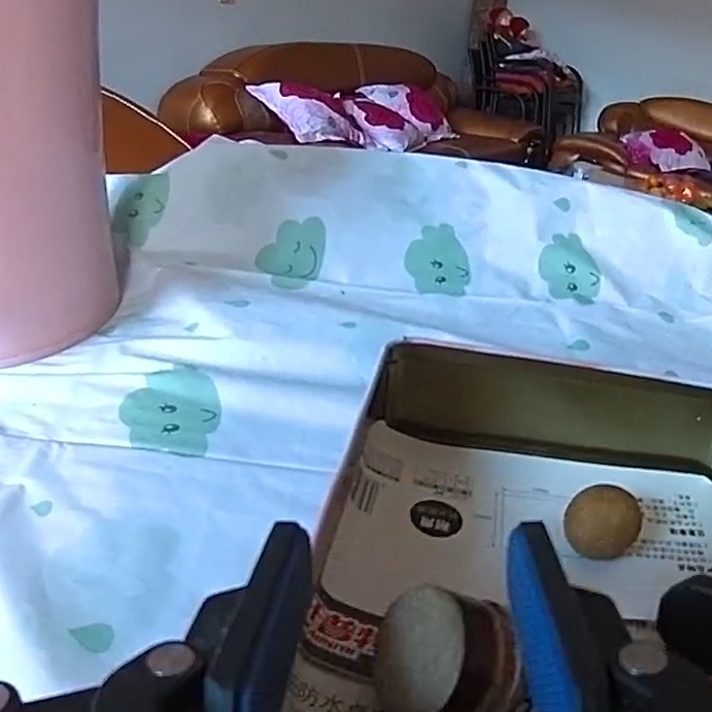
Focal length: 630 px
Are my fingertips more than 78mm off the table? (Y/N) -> N
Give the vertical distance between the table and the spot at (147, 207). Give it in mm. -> 33
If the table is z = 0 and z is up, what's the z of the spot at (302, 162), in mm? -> 58
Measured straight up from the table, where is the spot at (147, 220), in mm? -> 25
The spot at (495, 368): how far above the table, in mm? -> 35
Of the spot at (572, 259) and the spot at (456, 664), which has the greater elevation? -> spot at (456, 664)
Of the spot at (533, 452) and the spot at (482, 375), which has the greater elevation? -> spot at (482, 375)
